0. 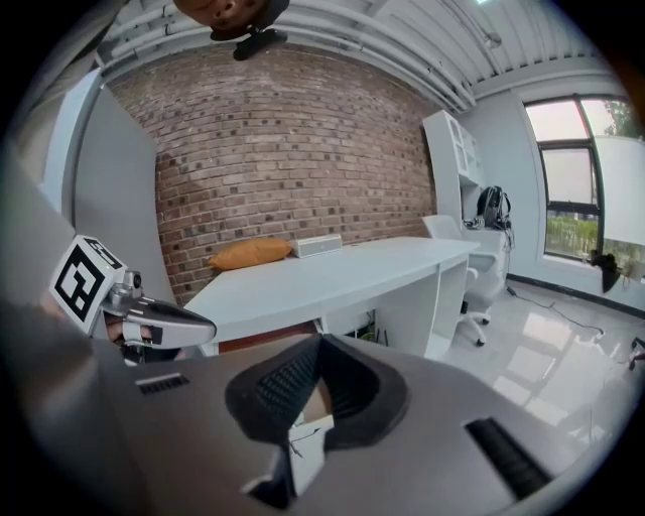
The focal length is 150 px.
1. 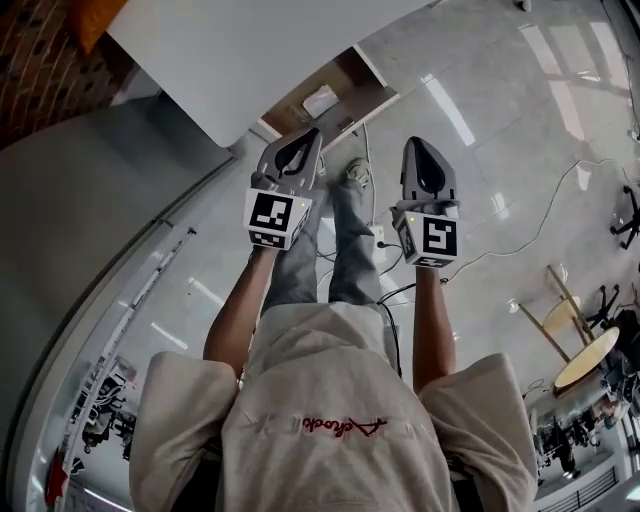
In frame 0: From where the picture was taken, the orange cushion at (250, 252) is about 632 mm away.
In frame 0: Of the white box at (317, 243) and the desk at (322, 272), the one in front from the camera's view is the desk.
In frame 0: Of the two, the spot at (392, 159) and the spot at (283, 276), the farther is the spot at (392, 159).
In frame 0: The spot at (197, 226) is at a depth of 648 mm.
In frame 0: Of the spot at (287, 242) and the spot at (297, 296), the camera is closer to the spot at (297, 296).
